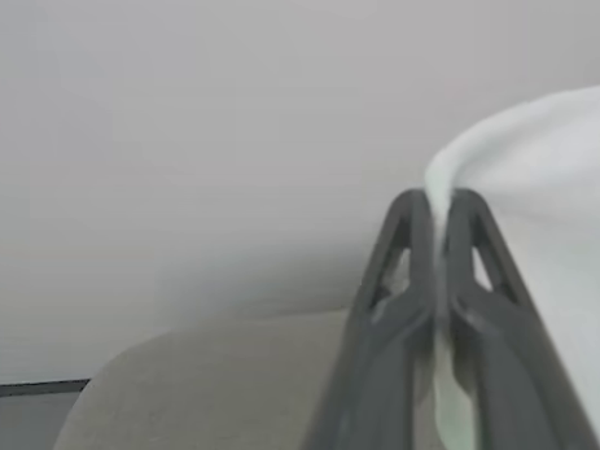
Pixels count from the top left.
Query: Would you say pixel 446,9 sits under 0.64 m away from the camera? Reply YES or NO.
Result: YES
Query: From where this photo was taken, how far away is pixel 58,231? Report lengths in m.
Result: 0.650 m
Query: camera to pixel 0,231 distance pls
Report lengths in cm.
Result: 65.0 cm
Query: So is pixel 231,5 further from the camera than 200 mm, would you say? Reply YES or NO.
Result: YES
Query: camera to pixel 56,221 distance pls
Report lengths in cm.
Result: 64.3 cm
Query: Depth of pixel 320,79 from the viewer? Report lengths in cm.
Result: 48.4 cm
